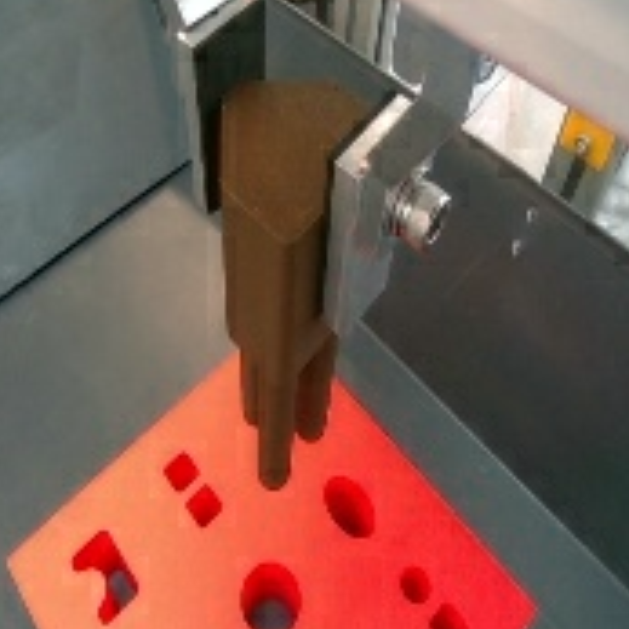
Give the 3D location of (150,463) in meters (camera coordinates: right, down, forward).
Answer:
(-0.110, 0.075, 0.369)

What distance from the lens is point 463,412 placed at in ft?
1.508

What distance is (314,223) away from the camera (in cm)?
11.6

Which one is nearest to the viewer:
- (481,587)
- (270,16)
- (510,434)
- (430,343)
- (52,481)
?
(481,587)

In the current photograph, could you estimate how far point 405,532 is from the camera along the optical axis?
0.361m

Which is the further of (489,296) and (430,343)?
(430,343)

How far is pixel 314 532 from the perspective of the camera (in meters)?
0.355

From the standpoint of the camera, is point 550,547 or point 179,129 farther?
point 179,129

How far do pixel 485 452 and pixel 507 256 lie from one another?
12.1 centimetres

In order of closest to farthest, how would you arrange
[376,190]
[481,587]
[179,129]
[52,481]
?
[376,190]
[481,587]
[52,481]
[179,129]

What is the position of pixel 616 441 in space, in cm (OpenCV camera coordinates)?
(19.4, 6.2, 38.4)

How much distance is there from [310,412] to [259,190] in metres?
0.082

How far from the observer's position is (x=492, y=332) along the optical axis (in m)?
0.425

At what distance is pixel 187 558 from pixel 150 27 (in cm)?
41.9

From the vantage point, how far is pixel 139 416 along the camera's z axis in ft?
1.452

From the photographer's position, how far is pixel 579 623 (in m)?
0.392

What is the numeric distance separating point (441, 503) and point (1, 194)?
1.383ft

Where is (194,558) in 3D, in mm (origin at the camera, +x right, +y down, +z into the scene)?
(-74, 113, 340)

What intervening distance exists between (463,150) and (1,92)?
1.315ft

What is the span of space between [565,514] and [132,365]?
13.62 inches

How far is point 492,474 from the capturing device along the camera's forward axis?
1.454 ft

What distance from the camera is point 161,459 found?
0.371 m

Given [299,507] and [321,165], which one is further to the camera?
[299,507]
